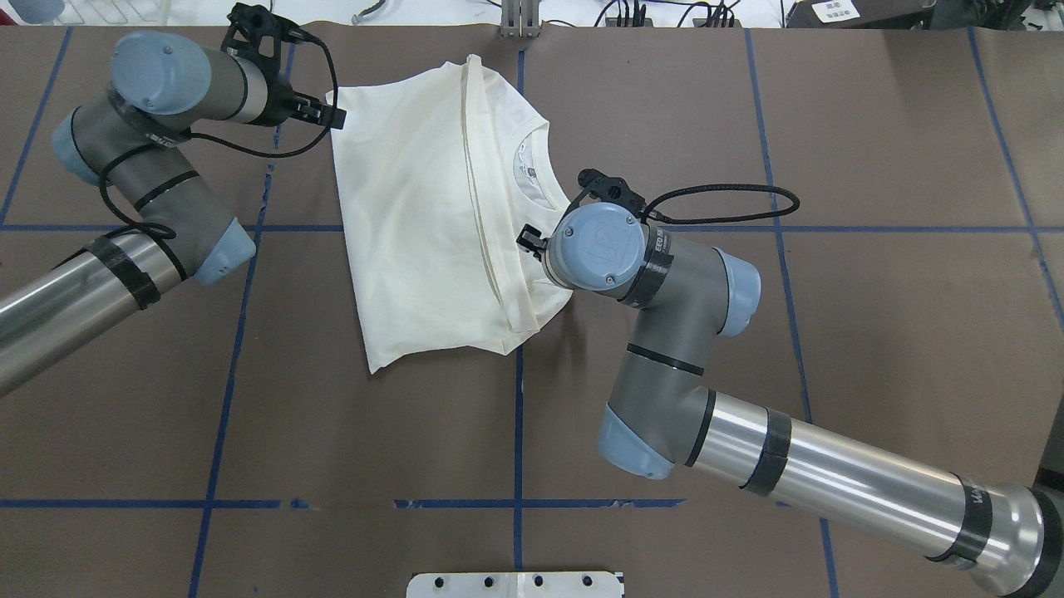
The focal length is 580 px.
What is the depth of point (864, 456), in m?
0.499
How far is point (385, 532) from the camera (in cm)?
74.0
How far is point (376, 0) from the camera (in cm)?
120.1
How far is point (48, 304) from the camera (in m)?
0.539
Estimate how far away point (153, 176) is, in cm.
60.7
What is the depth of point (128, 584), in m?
0.717
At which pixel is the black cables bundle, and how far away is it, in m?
(720, 12), 1.127 m
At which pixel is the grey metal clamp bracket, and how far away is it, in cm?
(519, 18), 99.0 cm
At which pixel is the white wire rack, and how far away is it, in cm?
(76, 12), 115.7 cm
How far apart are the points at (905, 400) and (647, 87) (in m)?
0.627
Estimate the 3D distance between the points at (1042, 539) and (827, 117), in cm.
72.7
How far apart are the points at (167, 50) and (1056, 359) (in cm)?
117.1
